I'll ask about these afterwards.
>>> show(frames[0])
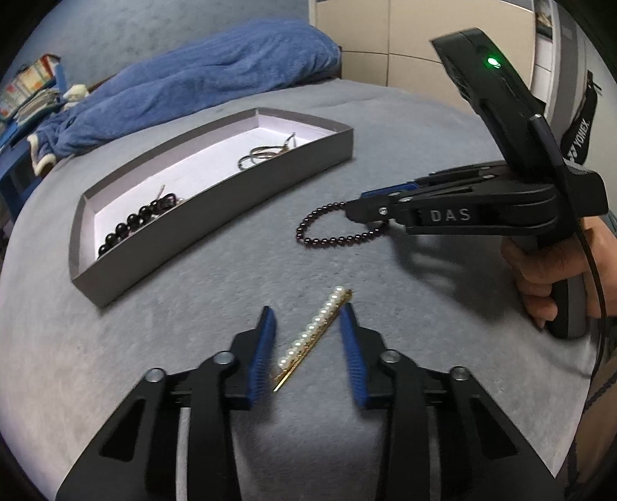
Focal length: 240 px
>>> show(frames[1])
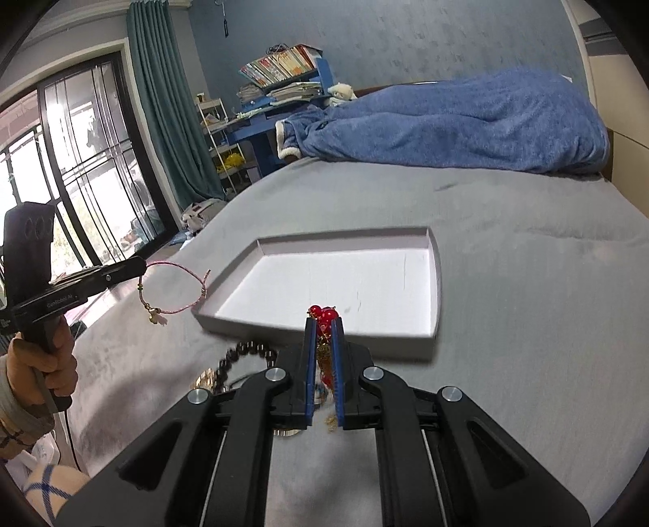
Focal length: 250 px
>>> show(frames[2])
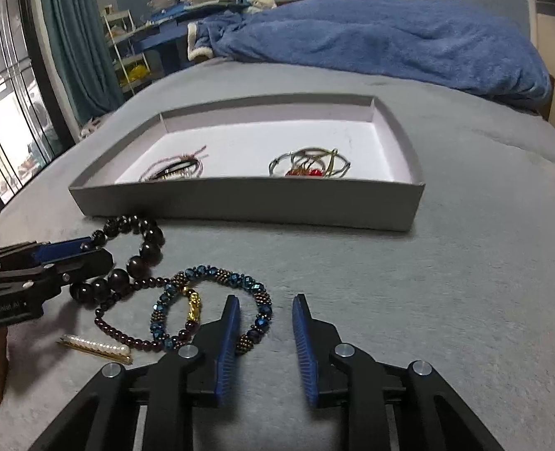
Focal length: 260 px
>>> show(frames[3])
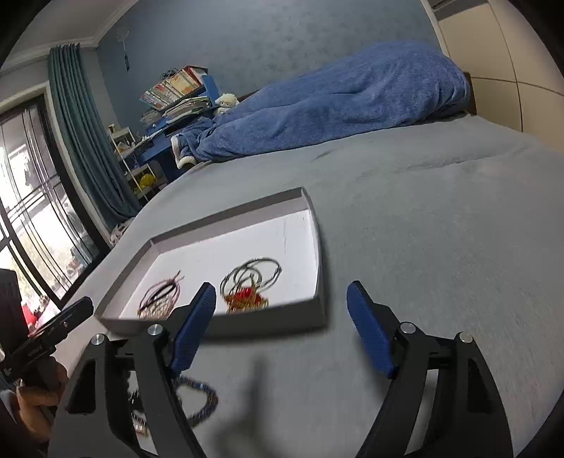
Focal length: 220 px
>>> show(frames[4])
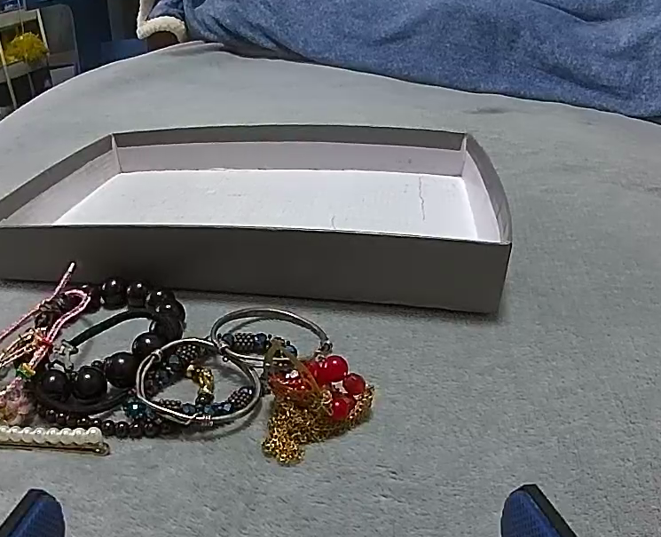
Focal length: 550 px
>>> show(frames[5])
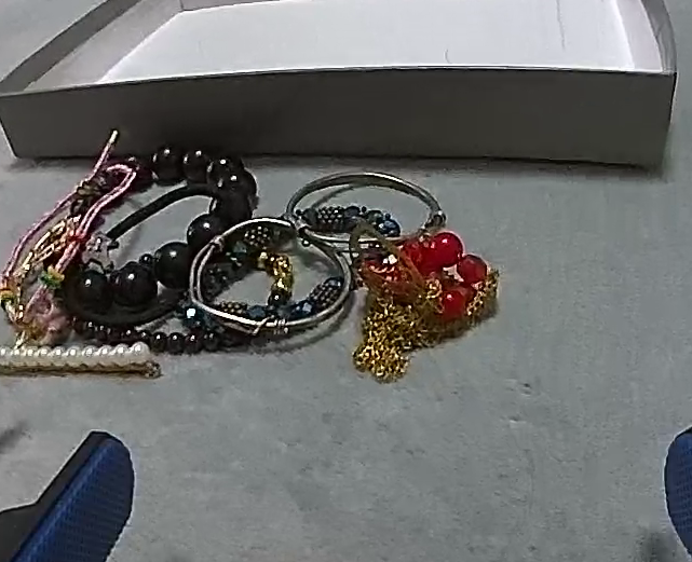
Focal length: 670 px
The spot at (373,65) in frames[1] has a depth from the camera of 125 cm.
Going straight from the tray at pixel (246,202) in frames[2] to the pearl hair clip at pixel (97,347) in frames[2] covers 13 cm.
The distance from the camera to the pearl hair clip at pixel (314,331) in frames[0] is 11 cm.
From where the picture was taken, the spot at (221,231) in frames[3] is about 33 cm away.
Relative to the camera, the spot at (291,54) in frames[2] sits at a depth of 76 cm.
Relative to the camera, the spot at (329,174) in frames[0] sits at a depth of 23 cm.
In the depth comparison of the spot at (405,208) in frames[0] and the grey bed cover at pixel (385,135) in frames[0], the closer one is the spot at (405,208) in frames[0].
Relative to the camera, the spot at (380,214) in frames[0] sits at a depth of 15 cm.
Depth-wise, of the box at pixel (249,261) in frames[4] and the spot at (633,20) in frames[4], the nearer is the box at pixel (249,261) in frames[4].
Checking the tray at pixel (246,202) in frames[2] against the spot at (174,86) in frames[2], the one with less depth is the tray at pixel (246,202) in frames[2].
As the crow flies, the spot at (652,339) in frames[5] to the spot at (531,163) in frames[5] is 9 cm.
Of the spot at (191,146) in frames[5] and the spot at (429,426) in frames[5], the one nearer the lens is the spot at (429,426) in frames[5].
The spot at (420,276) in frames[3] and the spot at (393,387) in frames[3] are 14 cm apart.
